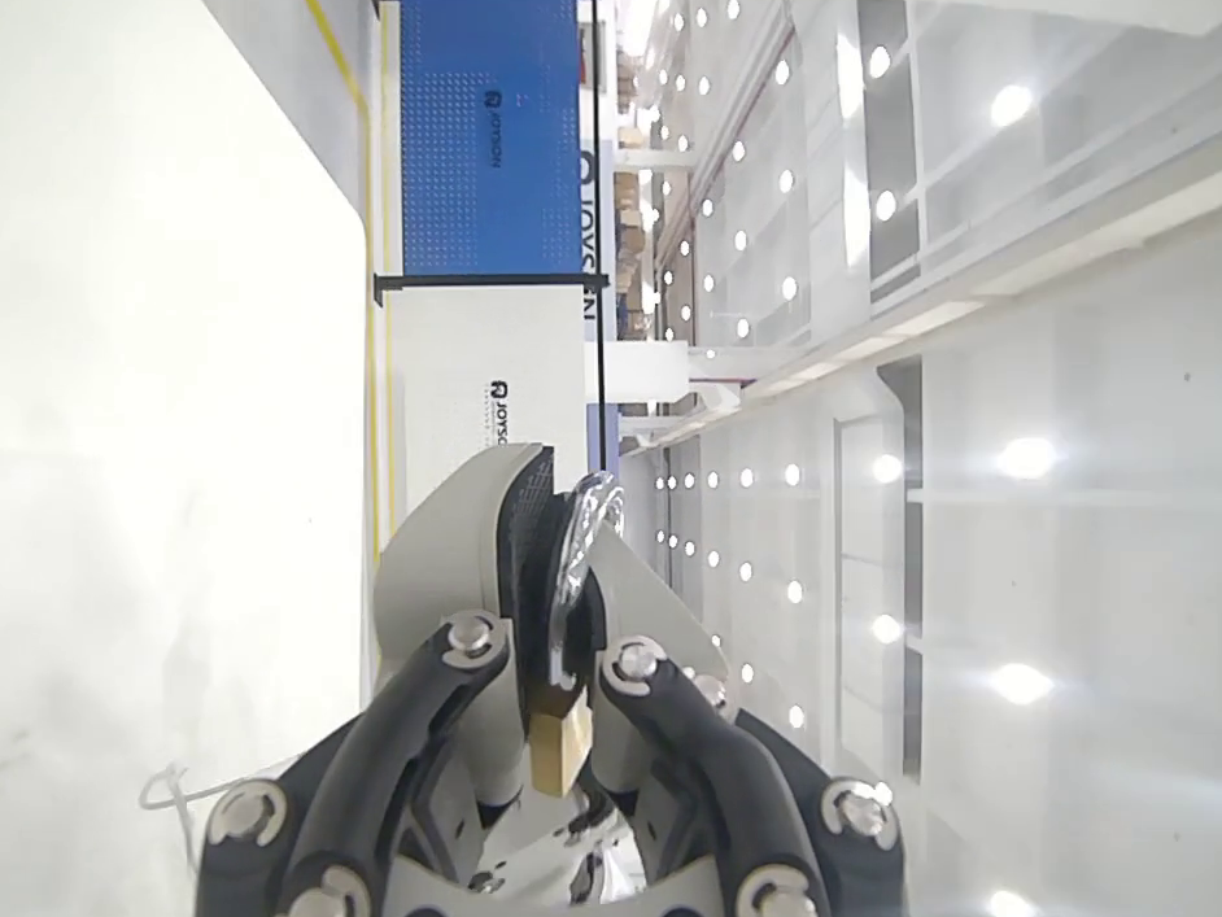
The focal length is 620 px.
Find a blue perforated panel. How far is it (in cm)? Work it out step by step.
Position in the image: (488, 148)
Endpoints: (400, 133), (578, 130)
Apparent size = √((578 − 400)² + (133 − 130)²) = 178 px
Physical size ≈ 77.0 cm
Distance = focal length × physical size / apparent size = 620 × 77.0 / 178 = 268.2 cm
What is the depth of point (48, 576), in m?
0.24
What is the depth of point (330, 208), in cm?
53.2
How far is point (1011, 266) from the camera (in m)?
3.99
